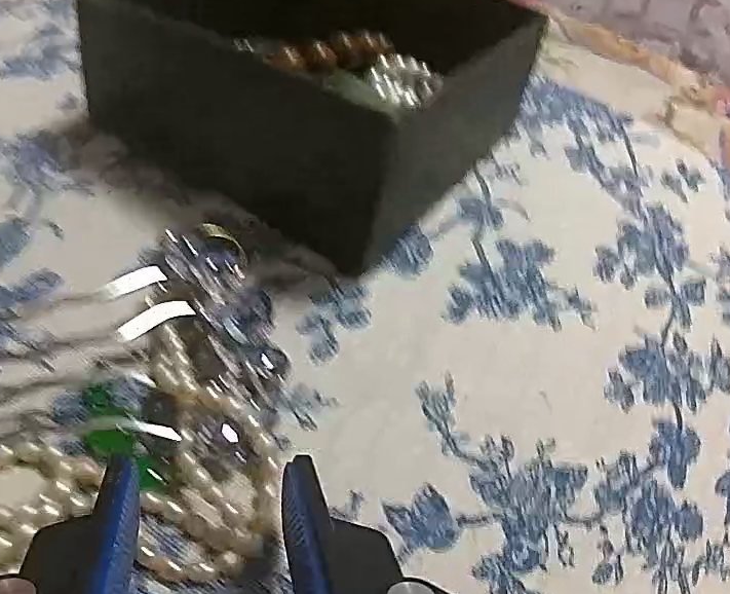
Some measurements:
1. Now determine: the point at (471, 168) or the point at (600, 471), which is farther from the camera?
The point at (471, 168).
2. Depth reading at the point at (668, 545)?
6 in.
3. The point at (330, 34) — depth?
11 in.
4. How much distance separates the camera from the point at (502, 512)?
6 in.
